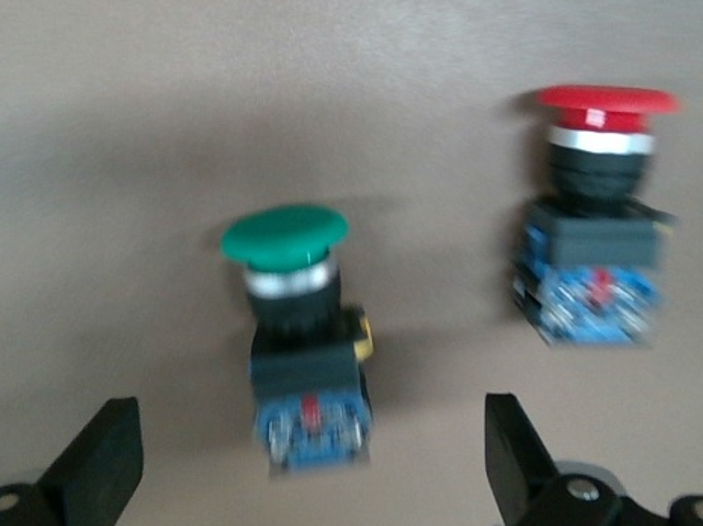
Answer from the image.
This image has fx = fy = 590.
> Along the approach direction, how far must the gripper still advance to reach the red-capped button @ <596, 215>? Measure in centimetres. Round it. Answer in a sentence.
The remaining forward travel before the fingers are even with the red-capped button @ <596, 215> is 2cm.
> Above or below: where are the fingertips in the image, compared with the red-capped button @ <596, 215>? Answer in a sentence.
The fingertips appear below the red-capped button @ <596, 215> in the image.
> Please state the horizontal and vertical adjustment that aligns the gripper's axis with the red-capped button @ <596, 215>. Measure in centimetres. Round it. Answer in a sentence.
The in-plane displacement from the gripper axis to the red-capped button @ <596, 215> amounts to 9cm to the right and 5cm up.
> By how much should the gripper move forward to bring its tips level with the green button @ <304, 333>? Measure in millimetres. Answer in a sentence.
The gripper's remaining advance to be level with the green button @ <304, 333> is 19mm.
